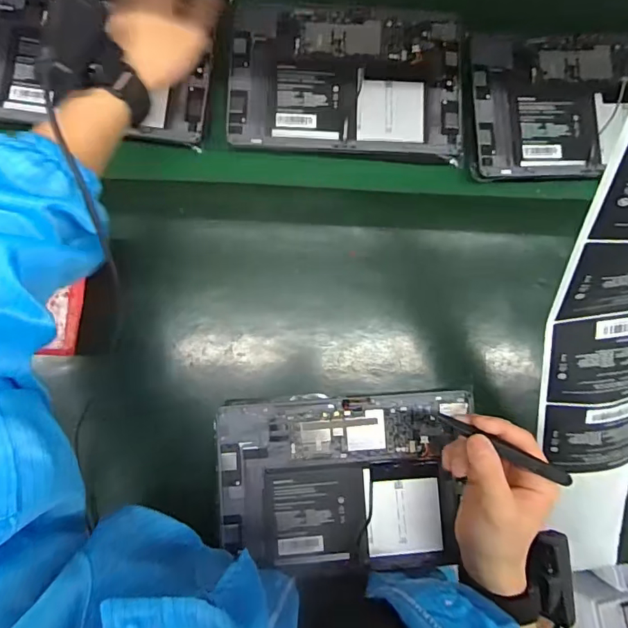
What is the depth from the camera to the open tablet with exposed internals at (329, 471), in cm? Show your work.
Edge pixels: (218, 489), (455, 489)
True size across the view ≈ 23.5 cm
Size in pixels = 455 − 218 = 237 px
Focal length ≈ 470 px
Distance = focal length × true size / size in pixels = 470 × 23.5 / 237 = 46.6 cm
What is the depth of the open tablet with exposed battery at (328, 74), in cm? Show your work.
Edge pixels: (228, 71), (461, 89)
True size across the view ≈ 25.6 cm
Size in pixels = √((461 − 228)² + (89 − 71)²) = 234 px
Distance = focal length × true size / size in pixels = 470 × 25.6 / 234 = 51.4 cm
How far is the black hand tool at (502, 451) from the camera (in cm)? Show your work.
Edge pixels: (437, 416), (571, 484)
True size across the view ≈ 11.7 cm
Size in pixels = √((571 − 437)² + (484 − 416)²) = 150 px
Distance = focal length × true size / size in pixels = 470 × 11.7 / 150 = 36.7 cm
